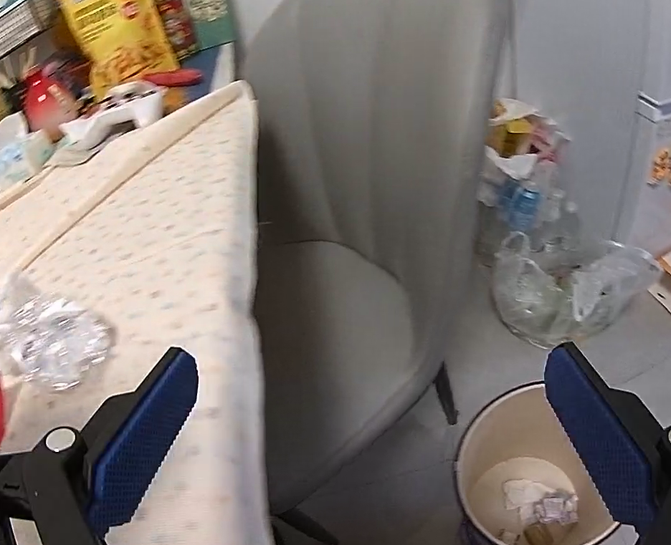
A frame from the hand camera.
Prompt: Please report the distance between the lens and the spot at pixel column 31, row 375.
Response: approximately 264 millimetres

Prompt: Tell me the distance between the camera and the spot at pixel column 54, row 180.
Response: approximately 549 millimetres

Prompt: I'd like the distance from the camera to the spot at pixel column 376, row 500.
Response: approximately 857 millimetres

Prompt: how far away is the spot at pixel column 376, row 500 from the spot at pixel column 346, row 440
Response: approximately 434 millimetres

